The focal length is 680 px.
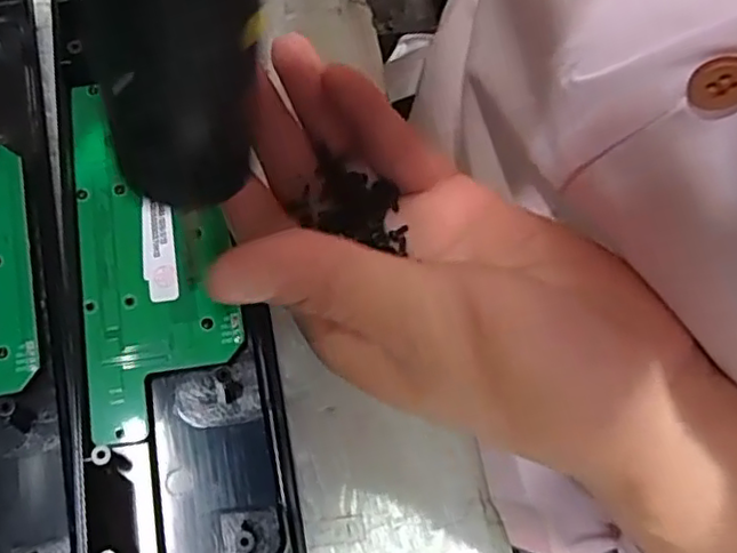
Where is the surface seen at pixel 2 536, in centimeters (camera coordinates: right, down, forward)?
(-11.7, 8.4, 20.2)

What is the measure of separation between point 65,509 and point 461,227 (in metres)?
0.152

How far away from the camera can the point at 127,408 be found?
0.218 meters

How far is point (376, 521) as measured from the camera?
0.230m

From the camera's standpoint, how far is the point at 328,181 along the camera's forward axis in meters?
0.206

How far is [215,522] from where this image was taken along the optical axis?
0.714ft

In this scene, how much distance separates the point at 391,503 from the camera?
0.232 meters

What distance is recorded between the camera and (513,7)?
20.2 cm

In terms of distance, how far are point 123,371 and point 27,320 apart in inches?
1.53

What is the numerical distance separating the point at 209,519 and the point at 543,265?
0.129m

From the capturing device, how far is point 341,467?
9.20 inches

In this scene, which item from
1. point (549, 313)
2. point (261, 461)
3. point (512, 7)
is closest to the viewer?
point (549, 313)

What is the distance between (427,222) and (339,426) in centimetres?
8.0

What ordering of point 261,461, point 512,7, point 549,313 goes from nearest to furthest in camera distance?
point 549,313 → point 512,7 → point 261,461

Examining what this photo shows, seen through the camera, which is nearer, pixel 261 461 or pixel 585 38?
pixel 585 38

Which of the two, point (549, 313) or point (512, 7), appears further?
point (512, 7)

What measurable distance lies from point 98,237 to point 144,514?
9.8 centimetres

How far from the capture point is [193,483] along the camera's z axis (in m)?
0.221

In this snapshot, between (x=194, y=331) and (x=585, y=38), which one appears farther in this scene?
(x=194, y=331)

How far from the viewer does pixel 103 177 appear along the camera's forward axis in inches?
9.48

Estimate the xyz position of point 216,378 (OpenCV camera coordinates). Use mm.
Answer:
(-54, 35, 232)

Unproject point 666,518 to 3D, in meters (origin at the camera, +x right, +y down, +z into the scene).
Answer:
(0.068, 0.058, 0.181)
